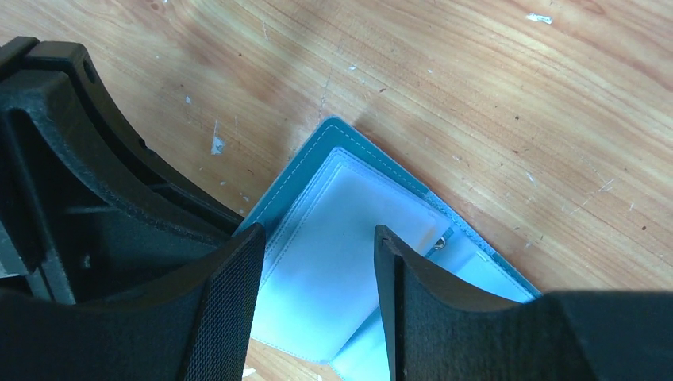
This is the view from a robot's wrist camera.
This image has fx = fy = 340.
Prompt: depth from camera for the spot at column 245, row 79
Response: 173 millimeters

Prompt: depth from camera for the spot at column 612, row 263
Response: 150 millimeters

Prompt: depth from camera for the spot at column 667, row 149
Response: 139 millimeters

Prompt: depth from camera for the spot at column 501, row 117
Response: 150 millimeters

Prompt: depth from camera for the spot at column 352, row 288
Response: 159 millimeters

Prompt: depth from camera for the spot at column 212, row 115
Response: 180 millimeters

